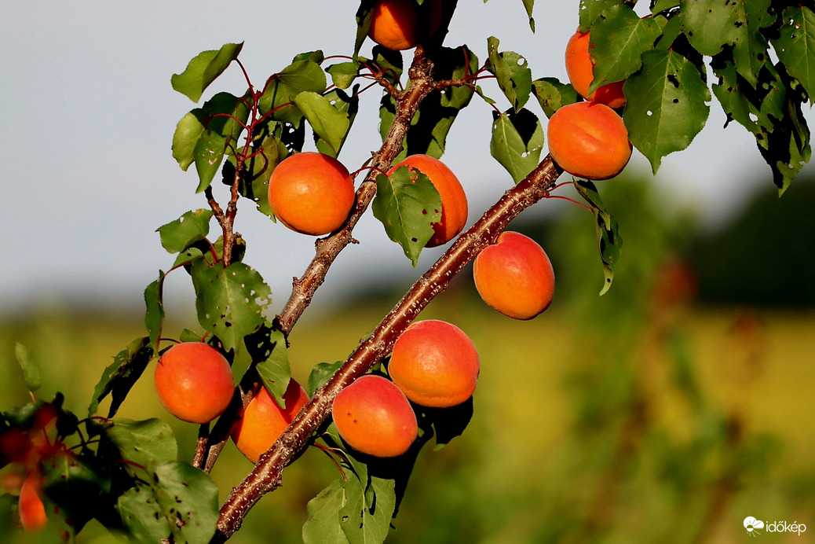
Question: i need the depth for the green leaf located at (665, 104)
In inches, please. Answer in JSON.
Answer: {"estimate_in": 20.9}

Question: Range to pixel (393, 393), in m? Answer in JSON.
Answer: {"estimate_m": 0.545}

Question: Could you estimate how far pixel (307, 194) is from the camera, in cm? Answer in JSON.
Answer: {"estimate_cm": 54.7}

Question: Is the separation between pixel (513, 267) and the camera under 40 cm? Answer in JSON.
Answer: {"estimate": false}

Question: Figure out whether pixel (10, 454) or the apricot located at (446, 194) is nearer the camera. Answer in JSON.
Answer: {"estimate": "pixel (10, 454)"}

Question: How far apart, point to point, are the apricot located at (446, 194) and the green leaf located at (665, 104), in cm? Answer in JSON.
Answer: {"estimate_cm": 12.3}

